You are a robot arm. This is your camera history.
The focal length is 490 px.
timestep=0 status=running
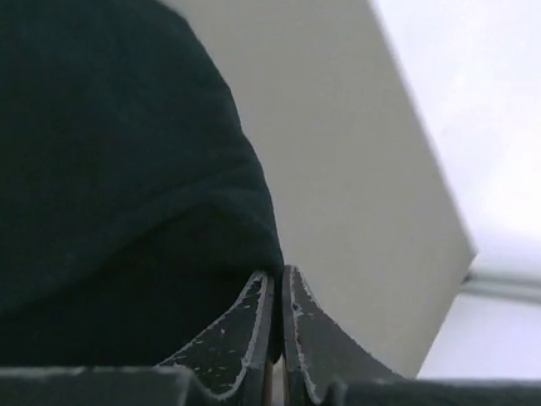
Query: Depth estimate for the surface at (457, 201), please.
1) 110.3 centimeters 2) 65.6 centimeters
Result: 2) 65.6 centimeters
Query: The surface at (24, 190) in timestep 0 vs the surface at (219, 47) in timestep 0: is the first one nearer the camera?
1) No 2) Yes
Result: 2) Yes
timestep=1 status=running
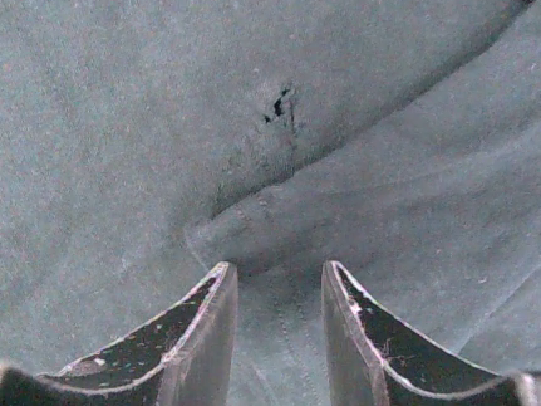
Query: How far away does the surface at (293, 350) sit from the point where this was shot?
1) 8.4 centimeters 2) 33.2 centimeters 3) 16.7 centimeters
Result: 3) 16.7 centimeters
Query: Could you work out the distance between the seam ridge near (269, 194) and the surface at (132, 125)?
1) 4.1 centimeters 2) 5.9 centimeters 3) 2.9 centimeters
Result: 1) 4.1 centimeters
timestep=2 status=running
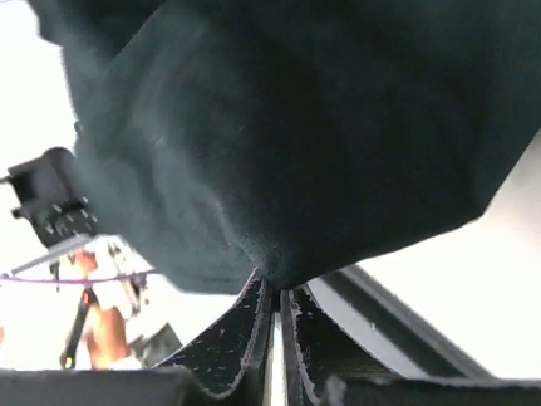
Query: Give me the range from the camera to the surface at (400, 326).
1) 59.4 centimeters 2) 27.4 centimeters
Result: 2) 27.4 centimeters
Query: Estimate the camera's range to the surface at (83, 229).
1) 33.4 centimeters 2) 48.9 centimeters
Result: 2) 48.9 centimeters
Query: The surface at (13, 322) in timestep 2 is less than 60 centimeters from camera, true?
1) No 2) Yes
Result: 1) No
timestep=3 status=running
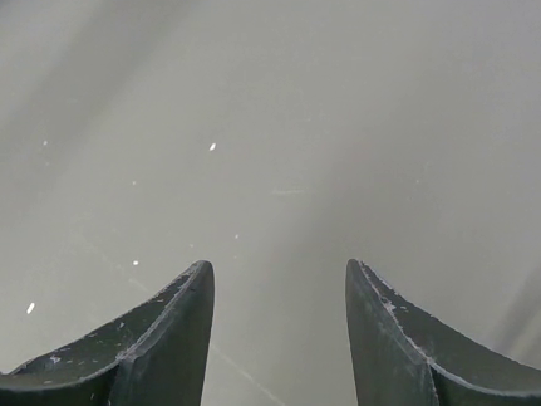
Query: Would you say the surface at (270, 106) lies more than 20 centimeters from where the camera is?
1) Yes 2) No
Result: 1) Yes
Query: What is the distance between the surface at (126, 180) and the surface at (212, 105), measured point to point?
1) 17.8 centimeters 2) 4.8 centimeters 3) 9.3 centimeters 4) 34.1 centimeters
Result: 3) 9.3 centimeters
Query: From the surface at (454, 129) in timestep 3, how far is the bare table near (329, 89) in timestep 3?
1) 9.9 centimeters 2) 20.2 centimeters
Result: 1) 9.9 centimeters
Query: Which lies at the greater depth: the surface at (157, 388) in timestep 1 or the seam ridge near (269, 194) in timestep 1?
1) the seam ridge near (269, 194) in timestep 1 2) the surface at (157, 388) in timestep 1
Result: 1) the seam ridge near (269, 194) in timestep 1
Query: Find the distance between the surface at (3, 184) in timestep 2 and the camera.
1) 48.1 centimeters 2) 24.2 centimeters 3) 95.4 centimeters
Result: 1) 48.1 centimeters
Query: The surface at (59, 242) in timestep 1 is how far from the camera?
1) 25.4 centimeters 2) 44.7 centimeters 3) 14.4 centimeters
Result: 3) 14.4 centimeters
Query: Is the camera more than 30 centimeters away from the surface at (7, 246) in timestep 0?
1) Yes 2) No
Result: 2) No
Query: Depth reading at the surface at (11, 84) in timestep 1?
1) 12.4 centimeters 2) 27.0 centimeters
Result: 1) 12.4 centimeters
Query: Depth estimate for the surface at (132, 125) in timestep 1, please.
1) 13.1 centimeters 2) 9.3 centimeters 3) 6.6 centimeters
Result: 1) 13.1 centimeters
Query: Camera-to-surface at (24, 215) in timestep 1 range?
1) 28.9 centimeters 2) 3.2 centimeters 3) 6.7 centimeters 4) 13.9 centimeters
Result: 4) 13.9 centimeters
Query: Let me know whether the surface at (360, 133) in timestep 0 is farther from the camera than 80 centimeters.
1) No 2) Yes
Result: 1) No
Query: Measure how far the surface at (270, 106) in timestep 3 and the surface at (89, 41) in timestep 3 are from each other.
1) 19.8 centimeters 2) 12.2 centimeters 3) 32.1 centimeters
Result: 1) 19.8 centimeters
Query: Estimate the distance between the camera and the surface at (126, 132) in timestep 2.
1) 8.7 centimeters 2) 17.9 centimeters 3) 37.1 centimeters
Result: 2) 17.9 centimeters
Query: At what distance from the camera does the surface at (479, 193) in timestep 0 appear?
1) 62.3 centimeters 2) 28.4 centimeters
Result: 1) 62.3 centimeters
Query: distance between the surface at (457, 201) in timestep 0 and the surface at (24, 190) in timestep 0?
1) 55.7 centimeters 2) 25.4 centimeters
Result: 1) 55.7 centimeters
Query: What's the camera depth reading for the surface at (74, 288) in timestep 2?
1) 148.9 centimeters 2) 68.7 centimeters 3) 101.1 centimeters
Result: 1) 148.9 centimeters
